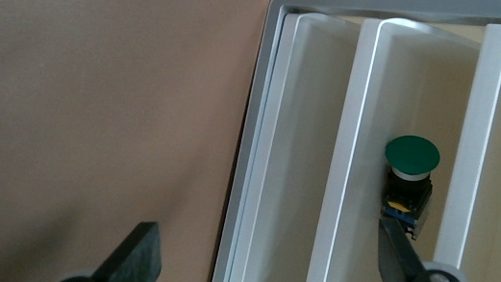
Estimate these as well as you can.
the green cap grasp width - 3.7 centimetres.
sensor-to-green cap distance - 26.8 centimetres.
